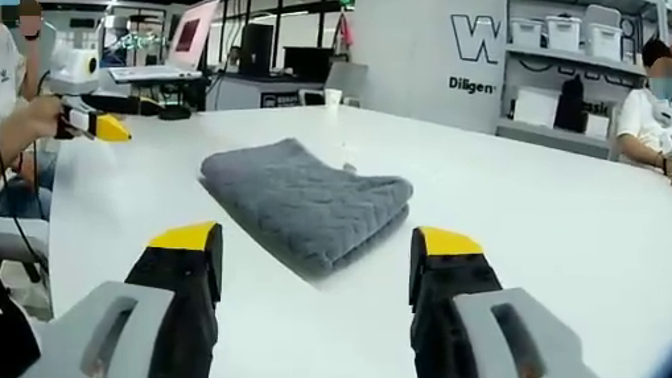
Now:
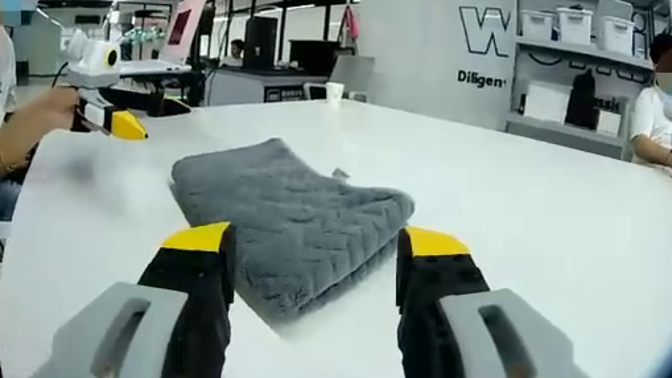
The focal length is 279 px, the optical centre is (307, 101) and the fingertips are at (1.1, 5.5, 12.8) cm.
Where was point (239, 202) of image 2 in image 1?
[269, 189]
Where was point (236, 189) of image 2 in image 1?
[265, 180]
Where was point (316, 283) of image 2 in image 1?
[343, 243]
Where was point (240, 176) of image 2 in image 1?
[266, 169]
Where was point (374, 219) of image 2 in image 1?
[382, 198]
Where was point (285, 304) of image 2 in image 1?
[323, 259]
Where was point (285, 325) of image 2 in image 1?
[321, 279]
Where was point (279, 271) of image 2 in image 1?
[314, 236]
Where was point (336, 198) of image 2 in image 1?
[349, 185]
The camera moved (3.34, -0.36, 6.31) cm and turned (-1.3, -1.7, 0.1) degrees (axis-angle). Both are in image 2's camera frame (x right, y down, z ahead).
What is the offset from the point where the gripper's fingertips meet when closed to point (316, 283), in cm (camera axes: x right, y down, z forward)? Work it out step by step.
Same point in image 1: (343, 243)
Lens distortion: too large to triangulate
Depth by eye ≈ 16.4 cm
Right of the camera ≈ 0.6 cm
Down from the camera ≈ 12.7 cm
From the fingertips = (right, down, depth) − fingertips = (0.6, 12.7, 16.4) − (1.1, 5.5, 12.8) = (-0.5, 7.2, 3.6) cm
Would closing now pinch that exact spot? no
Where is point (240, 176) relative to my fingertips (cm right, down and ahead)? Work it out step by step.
Same point in image 1: (266, 169)
Lens distortion: small
Without the rotation = (266, 169) rotated by (1.3, 1.7, -0.1) degrees = (275, 162)
Shift in x = 275 − 240 = 35 px
Pixels from centre = 275 − 307 = -32 px
Depth = (focal length × move right − pixels from centre × move ahead) / shift = (279 × 3.34 − (-32) × 6.31) / 35 = (931.86 − (-201.92)) / 35 = 1133.78 / 35 = 32.4 cm
Right of the camera ≈ -8.1 cm
Down from the camera ≈ 9.1 cm
From the fingertips = (right, down, depth) − fingertips = (-8.1, 9.1, 32.4) − (1.1, 5.5, 12.8) = (-9.2, 3.6, 19.6) cm
Would closing now pinch that exact spot? no
